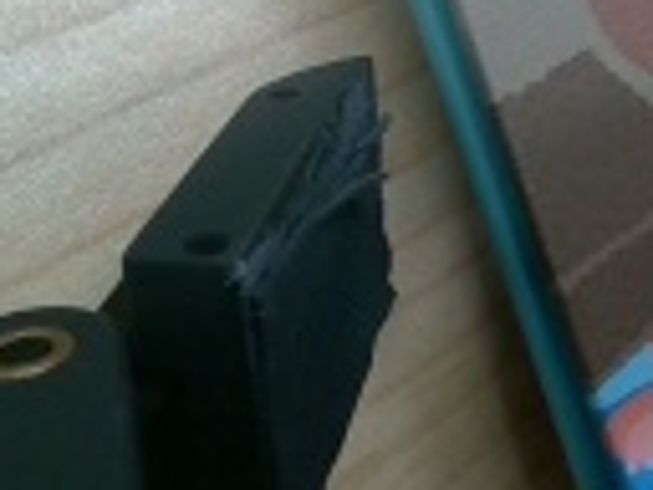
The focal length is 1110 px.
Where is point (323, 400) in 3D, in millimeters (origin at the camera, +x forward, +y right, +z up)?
(78, 0, -10)

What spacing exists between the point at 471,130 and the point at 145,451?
0.124 feet

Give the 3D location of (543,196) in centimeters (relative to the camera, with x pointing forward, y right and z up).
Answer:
(8.6, 1.7, 0.4)

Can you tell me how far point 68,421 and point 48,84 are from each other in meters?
0.049

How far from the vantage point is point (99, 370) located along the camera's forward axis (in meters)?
0.068

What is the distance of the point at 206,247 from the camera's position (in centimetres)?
7.0

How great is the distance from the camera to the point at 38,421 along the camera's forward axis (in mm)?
65

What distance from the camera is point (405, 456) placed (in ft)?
0.362

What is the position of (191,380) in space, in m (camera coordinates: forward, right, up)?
(0.070, -0.007, -0.008)

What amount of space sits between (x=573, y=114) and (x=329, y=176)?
0.022 m

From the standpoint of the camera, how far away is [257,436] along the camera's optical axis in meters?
0.070

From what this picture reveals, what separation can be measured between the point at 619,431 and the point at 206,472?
0.140 feet

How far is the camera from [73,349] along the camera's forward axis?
0.070 m

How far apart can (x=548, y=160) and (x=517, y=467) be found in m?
0.039

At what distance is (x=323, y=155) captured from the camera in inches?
3.14

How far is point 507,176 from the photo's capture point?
87 millimetres

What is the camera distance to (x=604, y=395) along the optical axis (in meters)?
0.099
